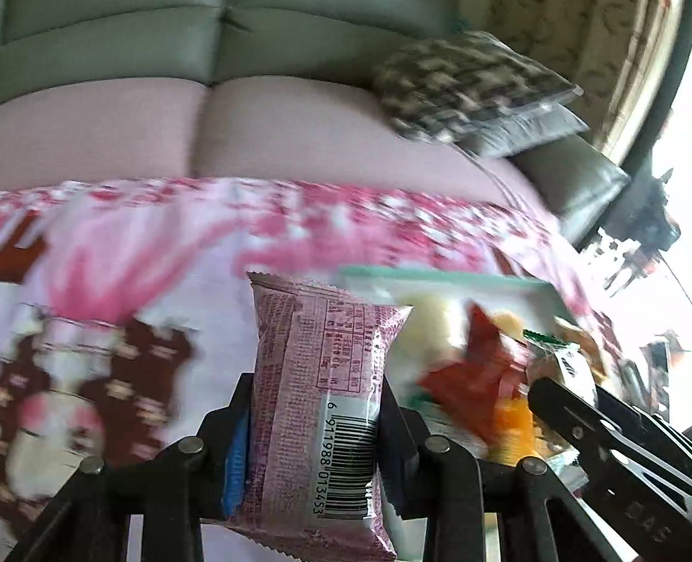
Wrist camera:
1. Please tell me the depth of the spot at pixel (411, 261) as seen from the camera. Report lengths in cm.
about 35.1 cm
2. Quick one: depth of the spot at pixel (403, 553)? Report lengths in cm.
about 16.2 cm
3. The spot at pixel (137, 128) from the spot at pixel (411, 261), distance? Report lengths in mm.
about 483 mm
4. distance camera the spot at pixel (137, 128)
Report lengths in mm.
about 438 mm
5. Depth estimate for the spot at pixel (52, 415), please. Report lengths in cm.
about 14.8 cm
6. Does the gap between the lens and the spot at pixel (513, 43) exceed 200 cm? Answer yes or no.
no
